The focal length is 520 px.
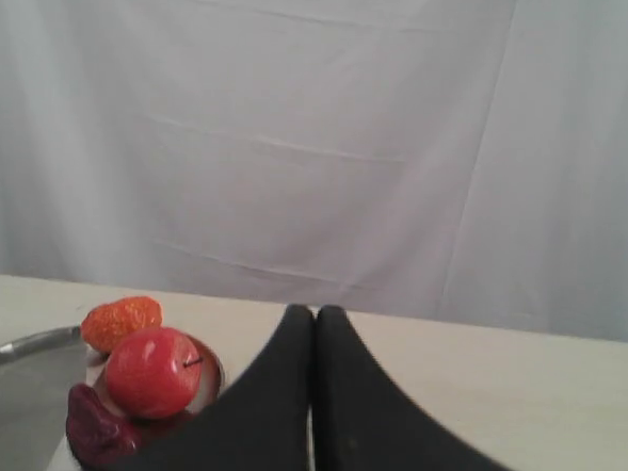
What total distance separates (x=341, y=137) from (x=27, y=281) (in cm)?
60.4

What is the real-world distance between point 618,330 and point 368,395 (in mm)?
1227

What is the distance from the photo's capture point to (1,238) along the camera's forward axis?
1160 millimetres

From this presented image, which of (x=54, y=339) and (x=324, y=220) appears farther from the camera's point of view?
(x=324, y=220)

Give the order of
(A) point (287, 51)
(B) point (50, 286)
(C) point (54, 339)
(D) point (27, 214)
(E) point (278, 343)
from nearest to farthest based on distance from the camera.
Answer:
1. (E) point (278, 343)
2. (C) point (54, 339)
3. (B) point (50, 286)
4. (A) point (287, 51)
5. (D) point (27, 214)

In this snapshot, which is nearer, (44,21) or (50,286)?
(50,286)

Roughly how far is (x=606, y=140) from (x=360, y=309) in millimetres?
578

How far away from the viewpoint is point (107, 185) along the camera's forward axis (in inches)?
43.82

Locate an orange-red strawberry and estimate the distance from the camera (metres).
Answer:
[122,321], 0.551 metres

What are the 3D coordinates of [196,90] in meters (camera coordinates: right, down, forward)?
(-0.234, -0.291, 1.036)

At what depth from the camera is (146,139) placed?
3.524ft

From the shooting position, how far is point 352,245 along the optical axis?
1.10 metres

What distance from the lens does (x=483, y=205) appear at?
105.4 centimetres

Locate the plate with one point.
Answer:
(15,403)

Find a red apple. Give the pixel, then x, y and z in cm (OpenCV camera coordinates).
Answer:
[151,373], at (-13.8, 11.8, 45.4)

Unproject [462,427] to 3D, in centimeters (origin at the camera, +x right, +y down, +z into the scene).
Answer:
(13.9, 18.0, 50.9)

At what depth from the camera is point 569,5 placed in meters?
0.93

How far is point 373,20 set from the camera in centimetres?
96.5

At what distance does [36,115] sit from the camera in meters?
1.06

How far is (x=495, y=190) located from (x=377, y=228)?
24.1cm
